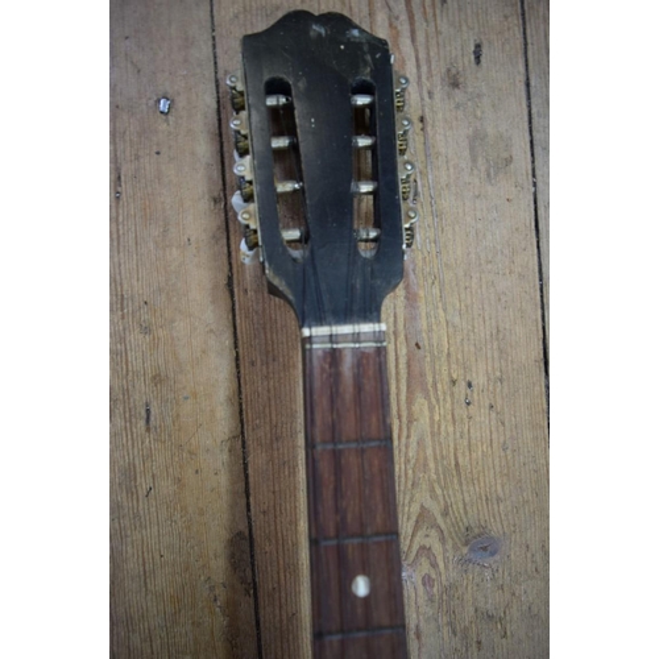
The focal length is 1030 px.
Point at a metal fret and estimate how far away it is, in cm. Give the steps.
Pixel: (359, 633)
Opposite edges: (314, 637), (403, 629)
Span in pixels = √((403 − 314)² + (637 − 629)²) = 89 px
Actual span ≈ 3.5 cm
Depth = focal length × actual span / span in pixels = 1030 × 3.5 / 89 = 40.5 cm
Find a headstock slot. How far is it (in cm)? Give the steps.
Pixel: (286, 166)
Opposite edges: (277, 78), (298, 260)
Span in pixels = √((298 − 277)² + (260 − 78)²) = 183 px
Actual span ≈ 7.4 cm
Depth = focal length × actual span / span in pixels = 1030 × 7.4 / 183 = 41.7 cm
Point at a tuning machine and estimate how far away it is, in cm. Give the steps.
Pixel: (243, 170)
Opposite edges: (235, 73), (249, 261)
Span in pixels = √((249 − 235)² + (261 − 73)²) = 189 px
Actual span ≈ 7.5 cm
Depth = focal length × actual span / span in pixels = 1030 × 7.5 / 189 = 40.9 cm
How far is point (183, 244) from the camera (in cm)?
45.4
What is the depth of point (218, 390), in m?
0.451
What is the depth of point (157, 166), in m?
0.457
